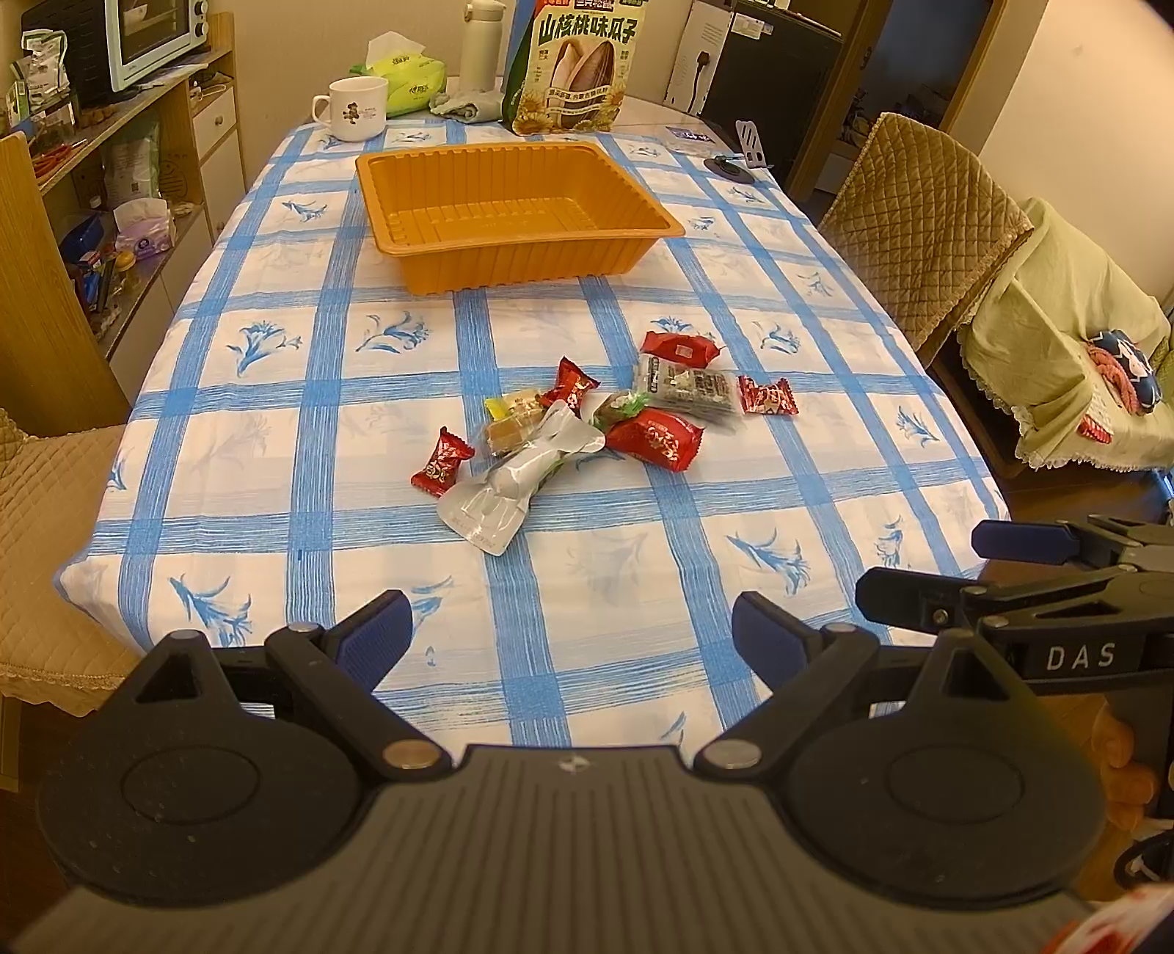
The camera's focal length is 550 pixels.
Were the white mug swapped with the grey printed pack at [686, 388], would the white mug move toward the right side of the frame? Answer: Yes.
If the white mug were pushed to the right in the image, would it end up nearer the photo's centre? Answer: Yes.
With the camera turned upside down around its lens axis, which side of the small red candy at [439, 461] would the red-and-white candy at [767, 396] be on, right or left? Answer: Left.
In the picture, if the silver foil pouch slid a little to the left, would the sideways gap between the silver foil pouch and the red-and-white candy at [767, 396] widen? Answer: Yes.
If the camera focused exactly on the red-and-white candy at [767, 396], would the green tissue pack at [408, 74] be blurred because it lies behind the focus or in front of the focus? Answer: Behind the focus.
